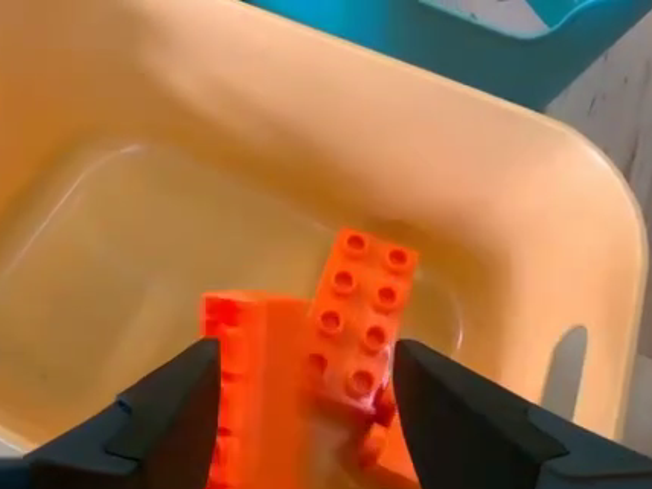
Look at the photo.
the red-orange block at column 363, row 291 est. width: 3.0 cm
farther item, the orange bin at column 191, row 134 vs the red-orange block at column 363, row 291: the orange bin
